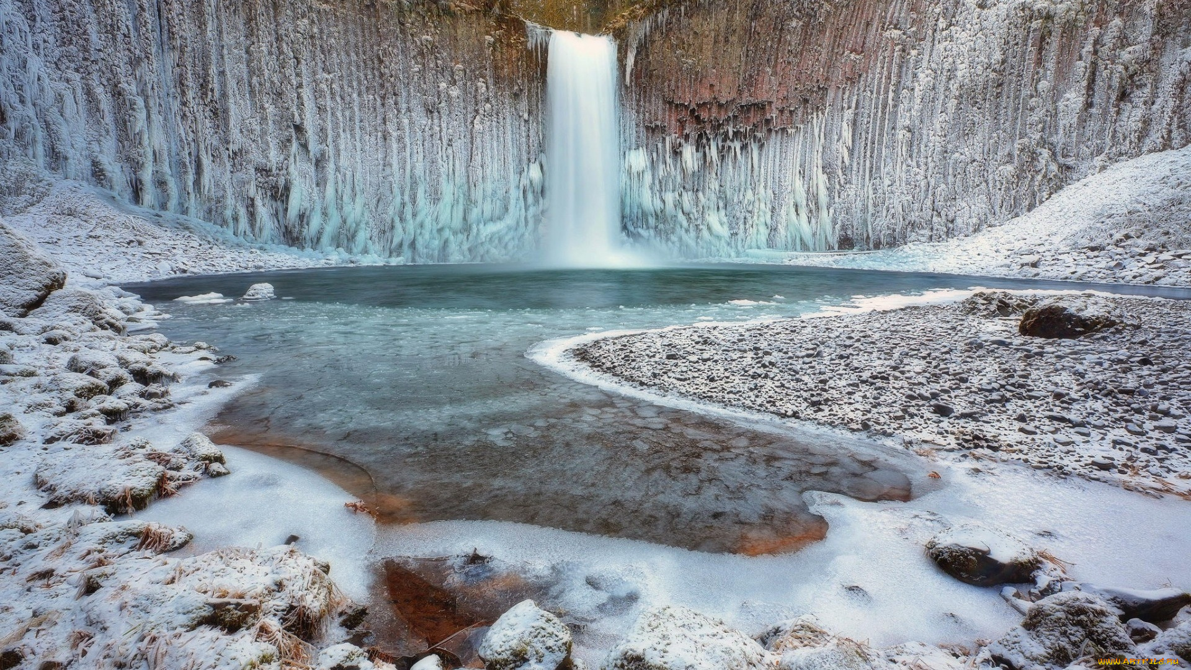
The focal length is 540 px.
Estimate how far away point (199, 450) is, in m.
3.520
